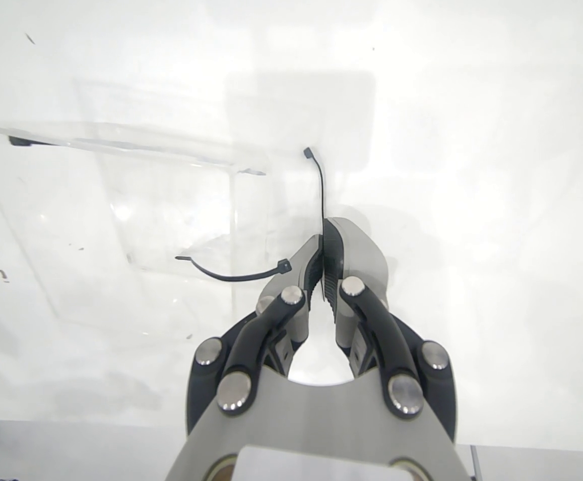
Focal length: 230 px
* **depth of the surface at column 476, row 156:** 92 millimetres
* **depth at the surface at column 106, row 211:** 148 millimetres
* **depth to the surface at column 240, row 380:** 60 millimetres
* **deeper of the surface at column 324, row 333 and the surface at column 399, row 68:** The surface at column 324, row 333
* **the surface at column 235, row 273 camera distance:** 154 millimetres
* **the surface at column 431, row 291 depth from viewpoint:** 131 millimetres
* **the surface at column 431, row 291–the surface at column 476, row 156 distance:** 81 millimetres
